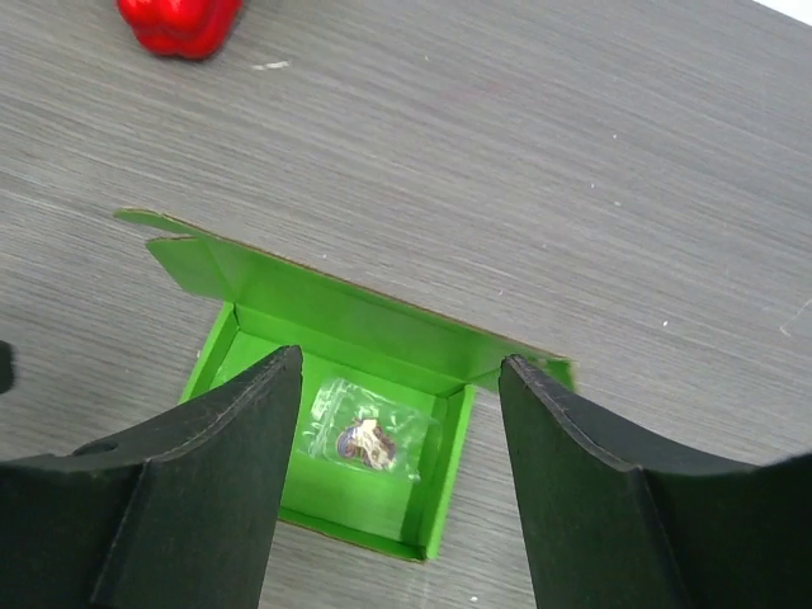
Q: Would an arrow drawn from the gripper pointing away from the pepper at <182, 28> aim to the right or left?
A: right
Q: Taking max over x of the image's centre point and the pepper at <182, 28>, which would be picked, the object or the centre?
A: the centre
